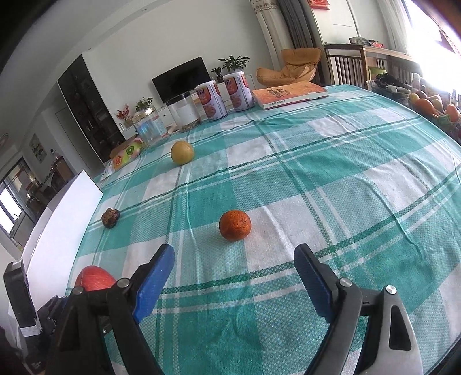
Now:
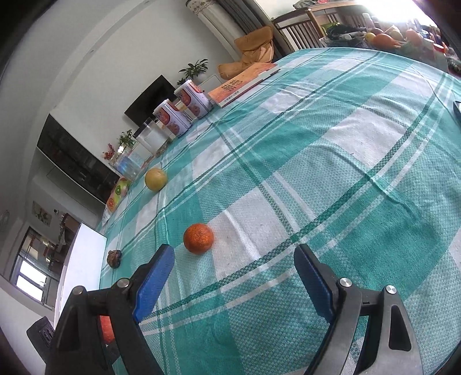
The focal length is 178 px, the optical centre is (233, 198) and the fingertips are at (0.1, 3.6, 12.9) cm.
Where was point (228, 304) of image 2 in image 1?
[257, 297]
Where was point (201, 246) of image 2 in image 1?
[240, 234]
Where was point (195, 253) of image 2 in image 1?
[227, 239]
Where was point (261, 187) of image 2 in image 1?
[304, 196]
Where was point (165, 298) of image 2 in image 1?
[175, 278]
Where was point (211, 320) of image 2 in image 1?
[233, 312]
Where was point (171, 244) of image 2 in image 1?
[191, 223]
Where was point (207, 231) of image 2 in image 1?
[249, 221]
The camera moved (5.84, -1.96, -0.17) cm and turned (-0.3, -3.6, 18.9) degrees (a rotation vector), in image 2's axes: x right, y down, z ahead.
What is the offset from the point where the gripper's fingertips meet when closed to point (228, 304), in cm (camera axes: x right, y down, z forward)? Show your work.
In image 1: (257, 297)
Lens distortion: too large to triangulate
Estimated depth ≈ 13.1 cm
Right of the camera ≈ -0.4 cm
Down from the camera ≈ 8.9 cm
Offset = (right, down, depth) − fingertips = (-0.4, 8.9, 13.1) − (0.1, 3.6, 12.9) = (-0.5, 5.3, 0.2) cm
Between the fingers? no
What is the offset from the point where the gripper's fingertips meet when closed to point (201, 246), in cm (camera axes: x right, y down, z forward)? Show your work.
In image 1: (240, 234)
Lens distortion: small
With the camera's turn undone = (240, 234) rotated by (0.3, 3.6, -18.9) degrees = (262, 227)
Shift in x = 262 − 201 = 61 px
Pixels from centre = 262 − 233 = 29 px
Depth = (focal length × move right − pixels from centre × move ahead) / shift = (178 × 5.84 − 29 × (-0.17)) / 61 = (1039.52 − (-4.93)) / 61 = 1044.45 / 61 = 17.1 cm
Right of the camera ≈ -3.1 cm
Down from the camera ≈ 4.8 cm
Offset = (right, down, depth) − fingertips = (-3.1, 4.8, 17.1) − (0.1, 3.6, 12.9) = (-3.2, 1.2, 4.2) cm
Between the fingers? no
